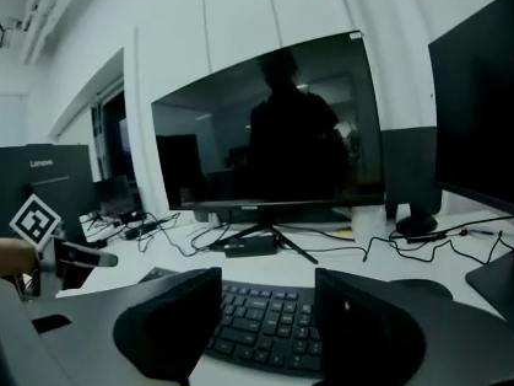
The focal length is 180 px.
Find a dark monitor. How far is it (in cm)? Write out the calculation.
Position in the image: (280, 130)
Edge pixels: (257, 58), (279, 209)
Apparent span = √((279 − 257)² + (209 − 58)²) = 153 px
Actual span ≈ 35.5 cm
Distance from the camera = focal length × actual span / apparent span = 180 × 35.5 / 153 = 41.8 cm
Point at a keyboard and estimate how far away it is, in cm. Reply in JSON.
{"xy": [266, 331], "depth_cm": 20.3}
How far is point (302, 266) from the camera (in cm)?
36.1
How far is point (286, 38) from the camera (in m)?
0.57
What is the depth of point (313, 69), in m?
0.34
